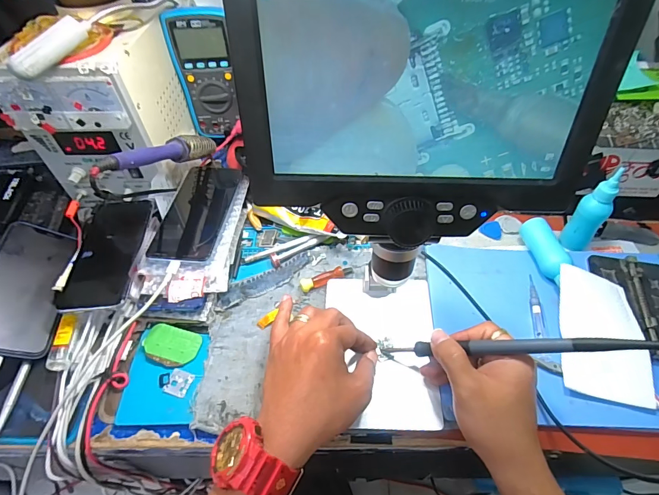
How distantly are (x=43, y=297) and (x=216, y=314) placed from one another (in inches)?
7.98

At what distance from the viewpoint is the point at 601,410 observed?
13.89 inches

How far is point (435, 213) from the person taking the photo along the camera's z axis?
218 mm

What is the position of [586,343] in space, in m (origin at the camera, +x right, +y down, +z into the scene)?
(0.193, 0.072, 0.270)

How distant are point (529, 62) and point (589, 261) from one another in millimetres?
382

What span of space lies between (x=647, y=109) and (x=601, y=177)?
9.2 cm

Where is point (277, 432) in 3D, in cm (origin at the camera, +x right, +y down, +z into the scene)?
(-4.0, 14.7, 30.0)

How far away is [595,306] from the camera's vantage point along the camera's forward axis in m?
0.401

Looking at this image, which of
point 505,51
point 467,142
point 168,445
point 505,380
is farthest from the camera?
point 168,445

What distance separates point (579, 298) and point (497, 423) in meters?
0.201

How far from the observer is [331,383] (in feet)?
1.033

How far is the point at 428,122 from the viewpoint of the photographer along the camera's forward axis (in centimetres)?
18.8

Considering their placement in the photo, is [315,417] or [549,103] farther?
[315,417]

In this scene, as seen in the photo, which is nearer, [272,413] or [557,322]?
[272,413]

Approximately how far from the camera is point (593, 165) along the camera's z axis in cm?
44.1

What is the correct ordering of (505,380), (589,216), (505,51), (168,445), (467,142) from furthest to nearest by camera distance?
1. (589,216)
2. (168,445)
3. (505,380)
4. (467,142)
5. (505,51)

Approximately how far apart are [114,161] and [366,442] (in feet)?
1.220

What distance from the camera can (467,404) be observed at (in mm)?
300

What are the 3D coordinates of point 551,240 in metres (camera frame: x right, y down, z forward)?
(0.273, -0.009, 0.444)

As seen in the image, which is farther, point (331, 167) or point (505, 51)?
point (331, 167)

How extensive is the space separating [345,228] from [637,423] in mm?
360

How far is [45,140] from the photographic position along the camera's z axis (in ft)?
1.549

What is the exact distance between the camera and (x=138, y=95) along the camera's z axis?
1.487ft
